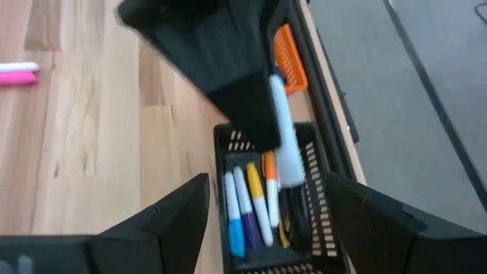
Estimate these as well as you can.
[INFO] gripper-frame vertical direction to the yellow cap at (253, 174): Down
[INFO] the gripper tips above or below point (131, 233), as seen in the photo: Above
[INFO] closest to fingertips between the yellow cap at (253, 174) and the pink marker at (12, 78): The yellow cap
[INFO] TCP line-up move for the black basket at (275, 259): 2 cm right, 15 cm down
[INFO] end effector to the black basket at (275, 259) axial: 10 cm
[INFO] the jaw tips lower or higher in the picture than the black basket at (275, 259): Higher
